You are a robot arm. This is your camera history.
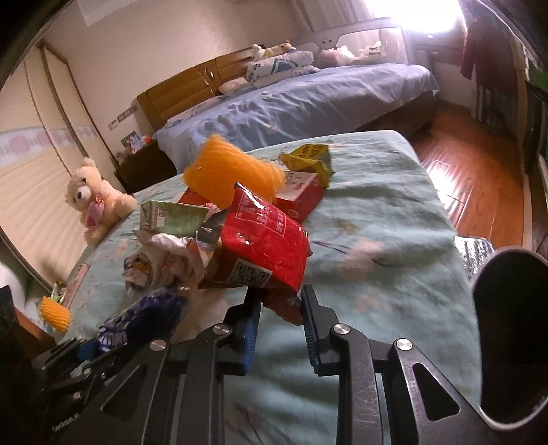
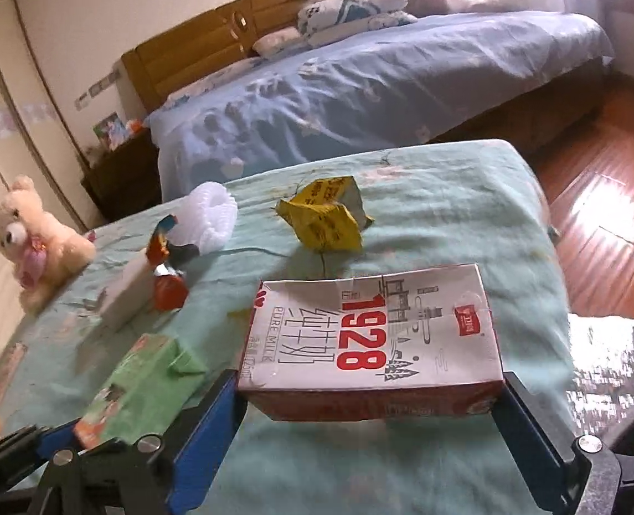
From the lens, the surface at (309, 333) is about 11 centimeters away.
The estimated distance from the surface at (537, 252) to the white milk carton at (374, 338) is 13 centimeters.
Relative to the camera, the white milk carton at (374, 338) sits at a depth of 11 centimeters.
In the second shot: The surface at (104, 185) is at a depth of 188 centimeters.
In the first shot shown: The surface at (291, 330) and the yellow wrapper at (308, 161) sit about 17 centimeters from each other.
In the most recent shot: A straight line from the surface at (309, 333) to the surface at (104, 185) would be 231 centimeters long.
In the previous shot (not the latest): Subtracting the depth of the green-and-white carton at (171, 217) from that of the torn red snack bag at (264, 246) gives -11 centimeters.
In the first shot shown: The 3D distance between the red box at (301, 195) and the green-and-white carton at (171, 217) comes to 13 centimeters.
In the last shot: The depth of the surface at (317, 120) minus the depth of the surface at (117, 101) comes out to -139 centimeters.
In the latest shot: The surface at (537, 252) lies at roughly 17 centimeters from the camera.
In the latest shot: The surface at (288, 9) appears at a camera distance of 217 centimeters.
